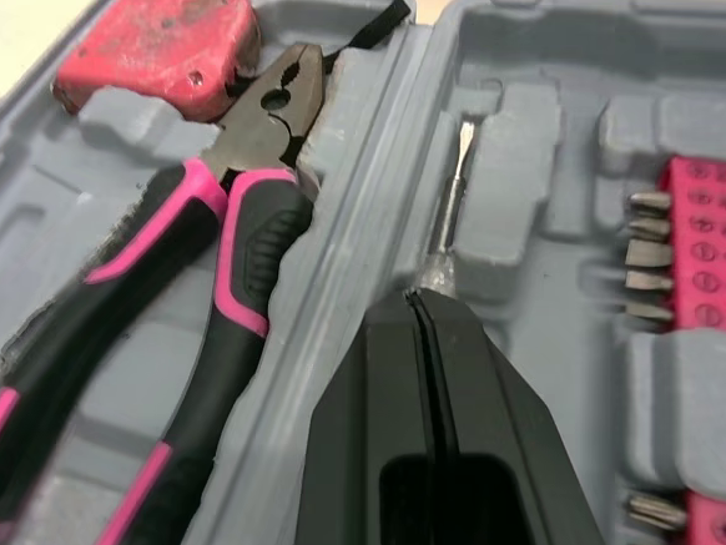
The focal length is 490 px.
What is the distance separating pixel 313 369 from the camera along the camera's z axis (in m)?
0.105

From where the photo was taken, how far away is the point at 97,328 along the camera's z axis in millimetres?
117

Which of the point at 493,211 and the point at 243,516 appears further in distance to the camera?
the point at 493,211

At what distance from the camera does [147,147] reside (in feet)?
0.479

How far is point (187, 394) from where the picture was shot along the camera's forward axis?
0.103 meters

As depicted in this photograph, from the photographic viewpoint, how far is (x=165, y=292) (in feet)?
0.408

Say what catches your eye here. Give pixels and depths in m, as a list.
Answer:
- small screwdriver [447, 215]: 0.123 m
- red tape measure [151, 33]: 0.165 m

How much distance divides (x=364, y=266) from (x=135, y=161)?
8.3cm

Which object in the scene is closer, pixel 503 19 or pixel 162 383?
pixel 162 383

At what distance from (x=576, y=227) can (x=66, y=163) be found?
15.0cm

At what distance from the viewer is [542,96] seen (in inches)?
5.21

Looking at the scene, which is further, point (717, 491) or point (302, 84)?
point (302, 84)

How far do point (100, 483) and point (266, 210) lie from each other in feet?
0.227

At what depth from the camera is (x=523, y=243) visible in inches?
4.39

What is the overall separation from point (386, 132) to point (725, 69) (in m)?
0.103

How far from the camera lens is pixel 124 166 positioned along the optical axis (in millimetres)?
149

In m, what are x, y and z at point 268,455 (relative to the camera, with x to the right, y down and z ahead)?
(-0.018, 0.036, 0.097)

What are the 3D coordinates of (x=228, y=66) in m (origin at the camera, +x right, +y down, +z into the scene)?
(-0.043, -0.066, 0.156)
